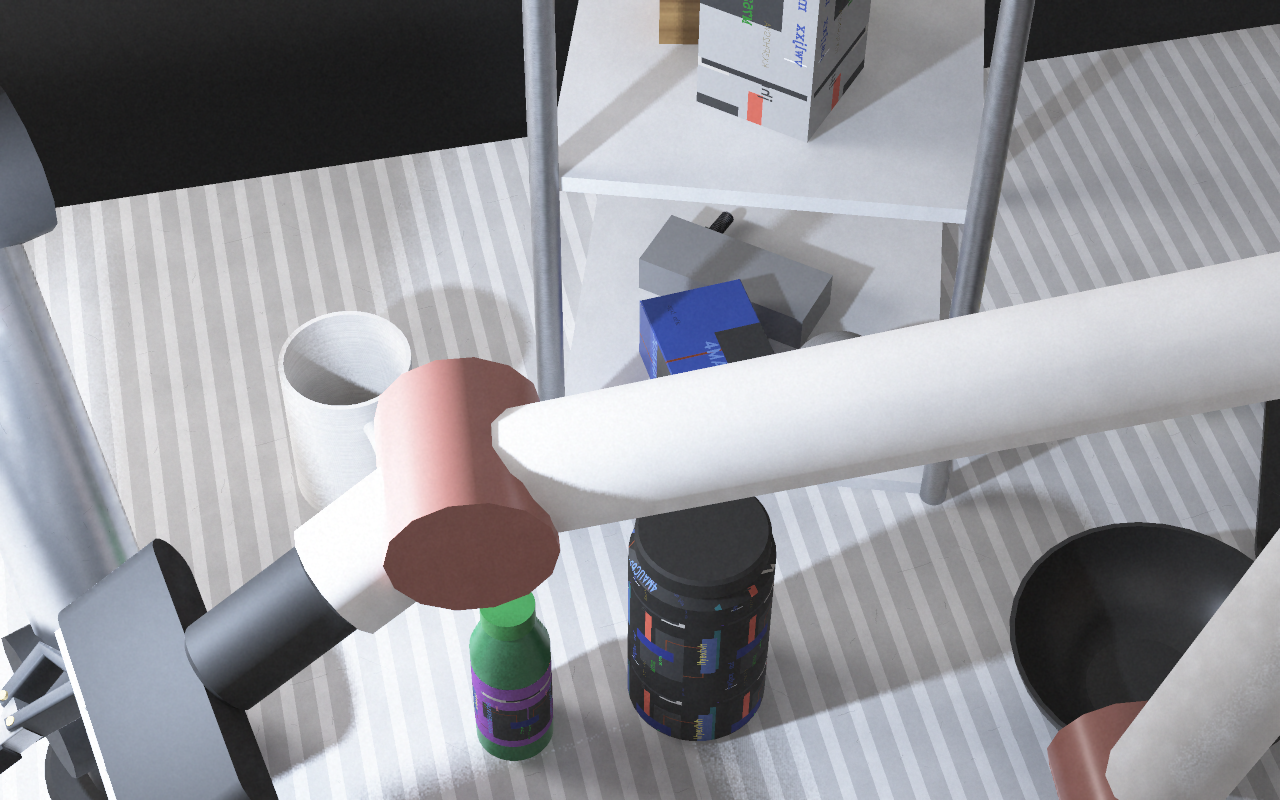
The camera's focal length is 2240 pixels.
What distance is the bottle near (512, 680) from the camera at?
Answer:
about 1.21 metres
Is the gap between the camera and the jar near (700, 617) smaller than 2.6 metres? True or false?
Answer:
true
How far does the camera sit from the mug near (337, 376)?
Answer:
about 1.39 metres
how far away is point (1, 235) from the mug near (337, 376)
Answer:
about 0.40 metres
